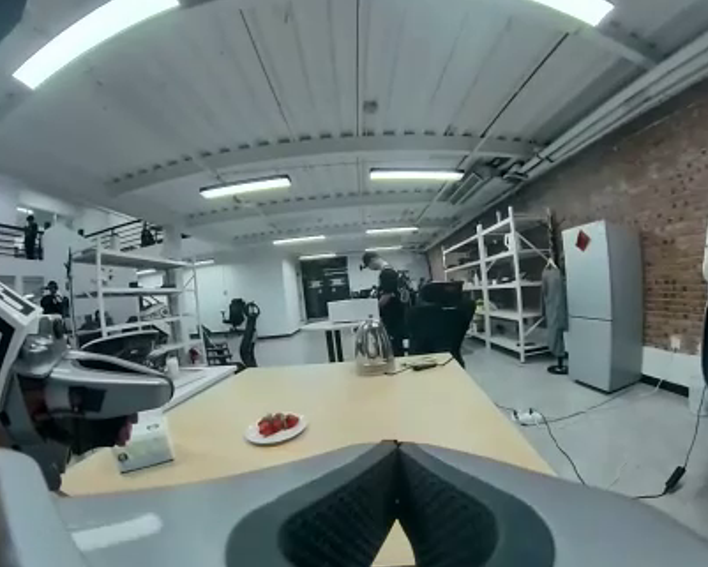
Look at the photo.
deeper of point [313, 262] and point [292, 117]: Point [313, 262].
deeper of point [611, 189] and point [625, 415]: Point [611, 189].
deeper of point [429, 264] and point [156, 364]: Point [429, 264].
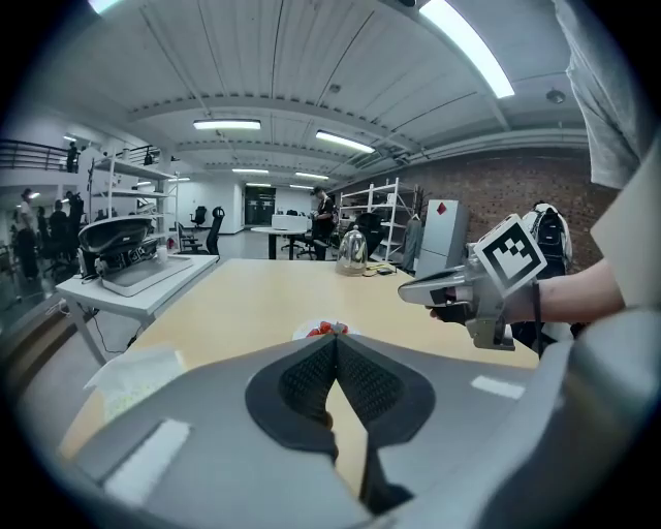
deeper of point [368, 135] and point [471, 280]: Point [368, 135].
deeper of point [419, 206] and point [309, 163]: Point [309, 163].
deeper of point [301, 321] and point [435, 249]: Point [435, 249].
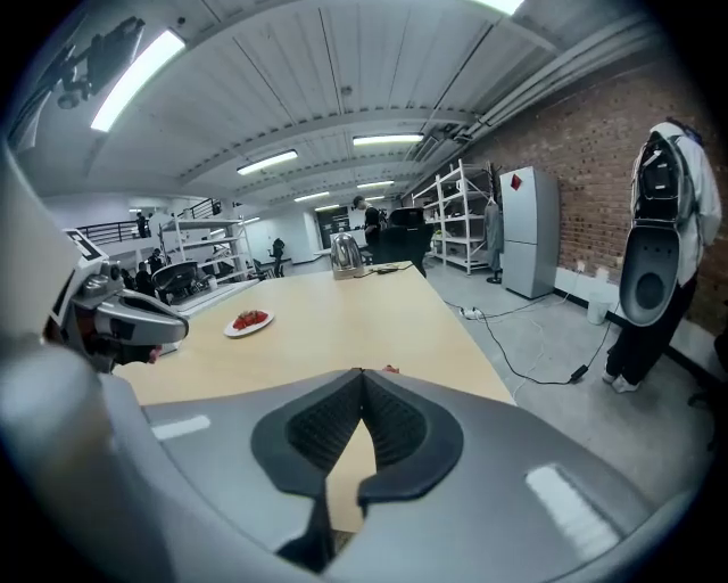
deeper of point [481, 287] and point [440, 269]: Point [440, 269].
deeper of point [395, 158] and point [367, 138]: Point [395, 158].
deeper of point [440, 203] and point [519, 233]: Point [440, 203].
